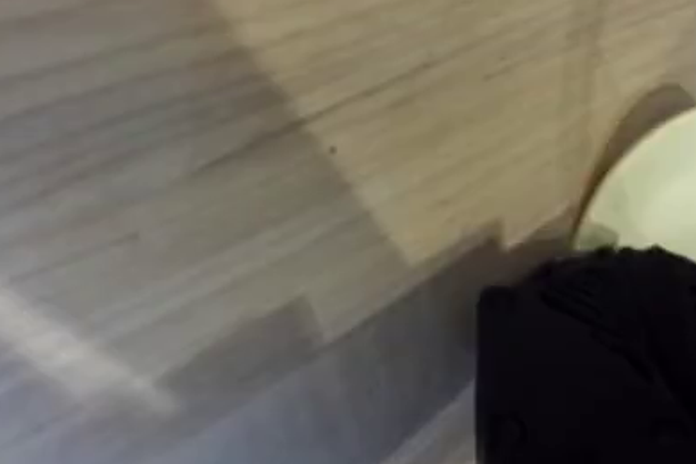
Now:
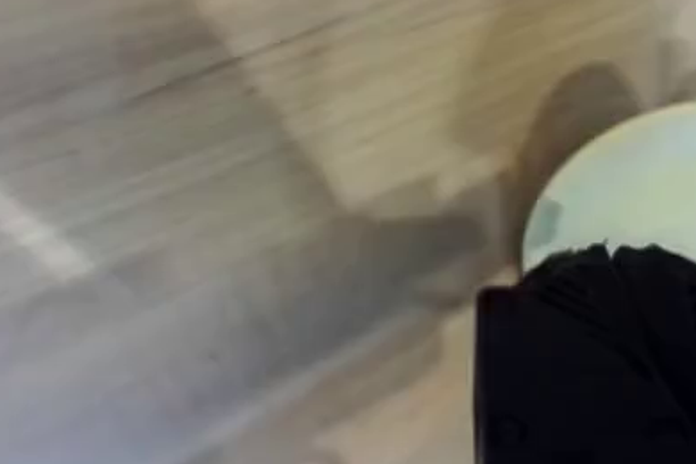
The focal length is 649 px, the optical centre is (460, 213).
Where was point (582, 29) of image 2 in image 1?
[646, 70]
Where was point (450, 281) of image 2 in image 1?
hidden
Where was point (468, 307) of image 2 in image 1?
hidden
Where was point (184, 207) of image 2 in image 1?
[253, 294]
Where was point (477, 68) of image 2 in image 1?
[552, 115]
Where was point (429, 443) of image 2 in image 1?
out of view
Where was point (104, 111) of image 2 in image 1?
[171, 183]
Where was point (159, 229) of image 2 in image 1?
[224, 323]
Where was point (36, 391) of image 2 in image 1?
out of view
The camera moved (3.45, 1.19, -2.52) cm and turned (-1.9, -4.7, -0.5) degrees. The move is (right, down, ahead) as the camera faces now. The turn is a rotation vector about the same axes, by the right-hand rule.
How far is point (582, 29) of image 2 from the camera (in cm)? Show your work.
Same point in image 1: (646, 70)
Lens distortion: small
Without the rotation = (646, 70) rotated by (1.9, 4.7, 0.5) degrees = (708, 45)
Shift in x = 708 - 582 = 126 px
Pixels from centre = 708 - 460 = 248 px
Depth = (focal length · move right - pixels from centre · move ahead) / shift = (649 · 3.45 - 248 · (-2.52)) / 126 = (2239.05 - (-624.96)) / 126 = 2864.01 / 126 = 22.7 cm
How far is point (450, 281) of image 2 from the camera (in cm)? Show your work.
Same point in image 1: hidden, so can't triangulate
Estimated depth ≈ 21.8 cm
